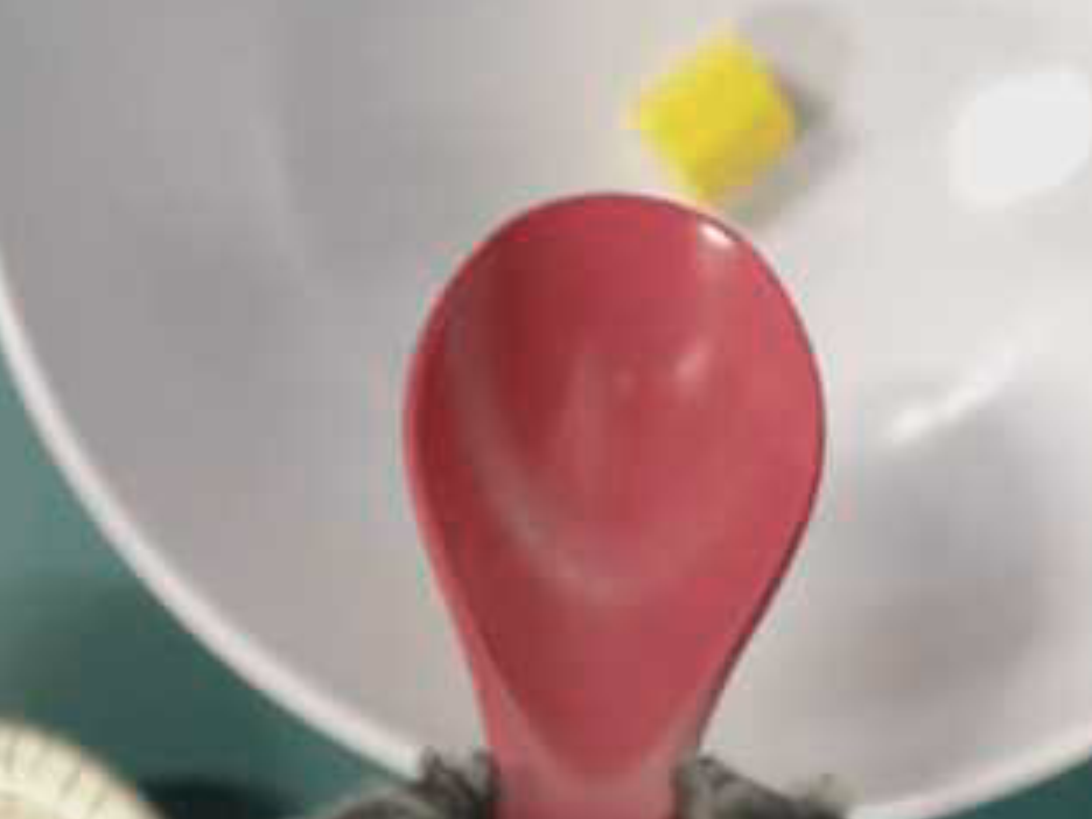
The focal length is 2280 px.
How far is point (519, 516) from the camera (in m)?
0.179
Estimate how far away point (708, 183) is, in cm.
25.8
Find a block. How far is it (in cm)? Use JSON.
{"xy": [712, 113], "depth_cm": 25.3}
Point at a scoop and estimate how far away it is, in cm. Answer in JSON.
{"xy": [614, 463], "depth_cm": 18.4}
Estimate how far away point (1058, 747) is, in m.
0.211
